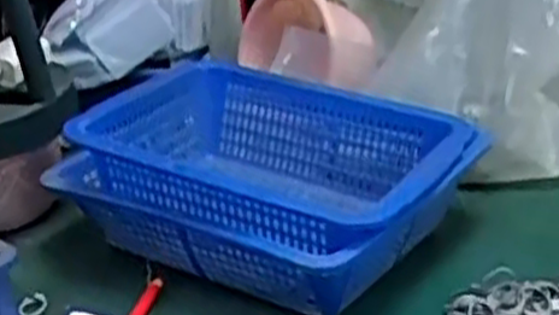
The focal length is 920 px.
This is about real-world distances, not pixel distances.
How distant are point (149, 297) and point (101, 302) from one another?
4.6cm

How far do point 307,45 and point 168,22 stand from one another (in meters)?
0.17

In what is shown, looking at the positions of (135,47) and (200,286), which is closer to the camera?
(200,286)

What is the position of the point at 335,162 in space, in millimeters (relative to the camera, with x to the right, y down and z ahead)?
(49, 4, 804)

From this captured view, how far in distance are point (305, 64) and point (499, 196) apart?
0.27 metres

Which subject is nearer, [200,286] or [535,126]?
[200,286]

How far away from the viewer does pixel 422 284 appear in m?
0.70

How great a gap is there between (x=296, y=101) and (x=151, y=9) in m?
0.26

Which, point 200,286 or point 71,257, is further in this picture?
point 71,257

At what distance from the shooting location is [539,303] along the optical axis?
58.9cm

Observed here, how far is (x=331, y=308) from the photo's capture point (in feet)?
2.12

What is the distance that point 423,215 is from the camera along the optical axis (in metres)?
0.64

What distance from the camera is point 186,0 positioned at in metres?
1.01

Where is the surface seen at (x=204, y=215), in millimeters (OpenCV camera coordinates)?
(-54, 42, 660)

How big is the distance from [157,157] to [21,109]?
0.20 metres

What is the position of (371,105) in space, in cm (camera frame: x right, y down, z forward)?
(7.7, -4.3, 77.4)

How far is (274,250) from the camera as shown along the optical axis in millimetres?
608

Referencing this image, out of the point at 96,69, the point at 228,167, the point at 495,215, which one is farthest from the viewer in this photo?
the point at 96,69

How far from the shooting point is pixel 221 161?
0.84m

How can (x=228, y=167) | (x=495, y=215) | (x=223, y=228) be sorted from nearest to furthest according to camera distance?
1. (x=223, y=228)
2. (x=495, y=215)
3. (x=228, y=167)

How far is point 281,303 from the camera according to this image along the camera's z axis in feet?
2.15

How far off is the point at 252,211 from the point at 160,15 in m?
0.43

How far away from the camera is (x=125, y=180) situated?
69.1 centimetres
